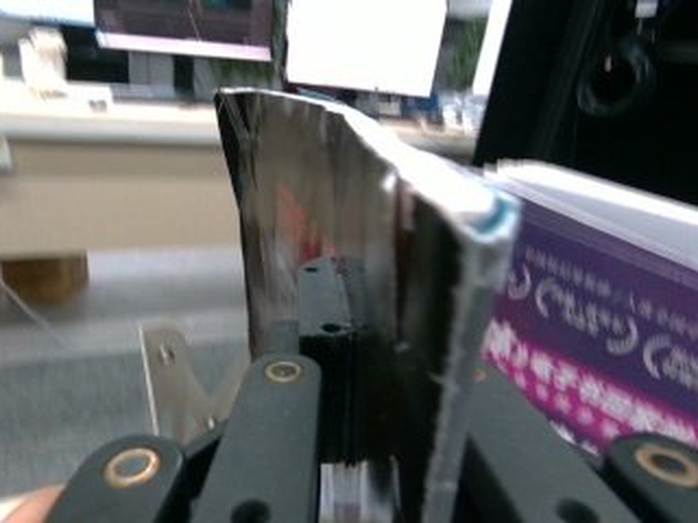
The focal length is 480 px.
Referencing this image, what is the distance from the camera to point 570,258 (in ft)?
0.64

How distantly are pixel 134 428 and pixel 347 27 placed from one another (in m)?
1.51

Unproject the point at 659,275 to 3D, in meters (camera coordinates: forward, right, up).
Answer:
(0.175, 0.108, -0.005)

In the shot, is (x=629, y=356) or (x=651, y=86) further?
(x=651, y=86)

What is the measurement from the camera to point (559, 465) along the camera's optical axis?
0.186ft

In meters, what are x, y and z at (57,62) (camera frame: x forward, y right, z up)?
(1.417, -0.924, 0.635)

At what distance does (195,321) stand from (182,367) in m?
1.56

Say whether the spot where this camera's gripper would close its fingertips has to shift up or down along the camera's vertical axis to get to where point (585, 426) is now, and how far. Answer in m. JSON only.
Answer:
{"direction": "down", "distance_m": 0.057}

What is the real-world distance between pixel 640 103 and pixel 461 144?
59.1 cm

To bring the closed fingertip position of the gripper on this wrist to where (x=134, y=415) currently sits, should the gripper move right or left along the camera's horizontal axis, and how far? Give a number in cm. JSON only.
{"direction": "left", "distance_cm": 59.5}

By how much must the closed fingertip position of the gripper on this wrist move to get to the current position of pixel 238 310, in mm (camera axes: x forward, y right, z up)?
(1730, -437, -187)

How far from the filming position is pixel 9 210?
121.5cm

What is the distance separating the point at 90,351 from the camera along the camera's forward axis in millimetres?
1455

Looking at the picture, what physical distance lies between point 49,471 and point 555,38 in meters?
1.69

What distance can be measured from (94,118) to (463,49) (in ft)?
10.15

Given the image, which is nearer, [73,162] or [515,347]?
[515,347]

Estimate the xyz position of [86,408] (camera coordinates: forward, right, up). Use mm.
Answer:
(1246, -729, -409)

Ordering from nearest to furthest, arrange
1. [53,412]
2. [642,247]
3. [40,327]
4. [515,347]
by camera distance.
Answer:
[642,247] → [515,347] → [53,412] → [40,327]

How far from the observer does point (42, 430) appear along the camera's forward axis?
3.775 feet

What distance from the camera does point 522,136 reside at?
1.42 metres

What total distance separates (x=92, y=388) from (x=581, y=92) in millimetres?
1593

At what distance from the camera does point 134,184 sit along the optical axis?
4.345 feet

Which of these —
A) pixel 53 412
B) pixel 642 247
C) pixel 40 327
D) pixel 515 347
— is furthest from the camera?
pixel 40 327

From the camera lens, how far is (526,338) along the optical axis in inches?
8.27

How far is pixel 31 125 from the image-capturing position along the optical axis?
1141 millimetres

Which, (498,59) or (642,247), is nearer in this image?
(642,247)

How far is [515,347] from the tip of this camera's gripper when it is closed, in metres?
0.13
